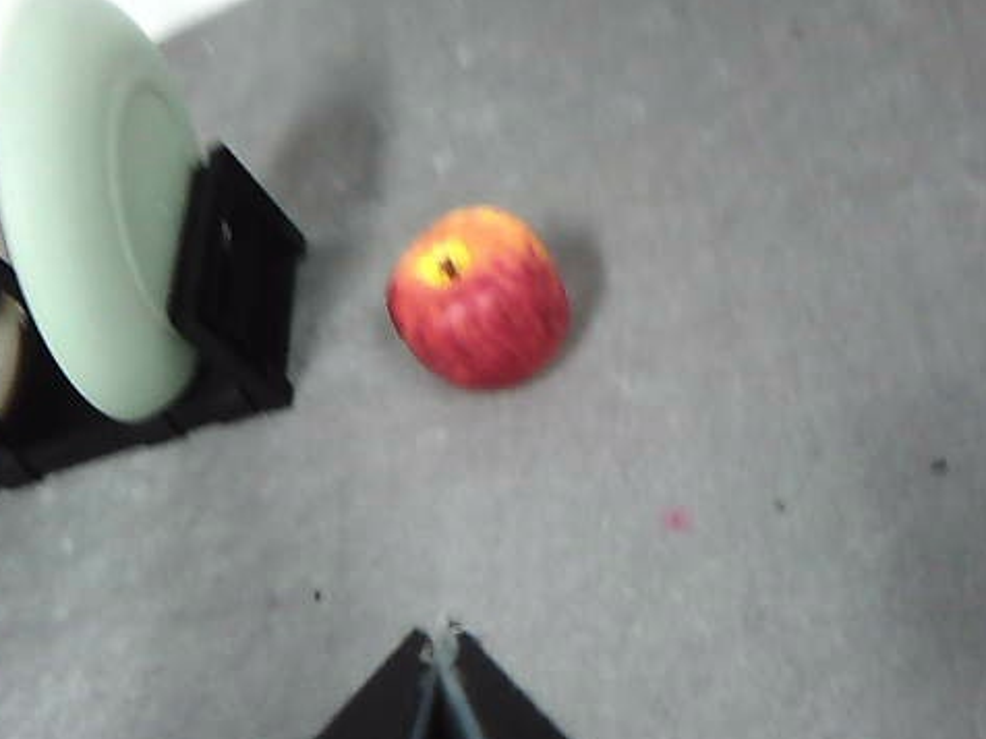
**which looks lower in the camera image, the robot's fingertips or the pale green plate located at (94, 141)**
the robot's fingertips

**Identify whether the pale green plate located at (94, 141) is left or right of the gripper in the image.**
left

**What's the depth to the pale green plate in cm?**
about 37cm

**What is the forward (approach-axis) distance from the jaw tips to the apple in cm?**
about 25cm

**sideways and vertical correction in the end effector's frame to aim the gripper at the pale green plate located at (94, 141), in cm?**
left 14cm and up 6cm

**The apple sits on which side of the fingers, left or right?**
right

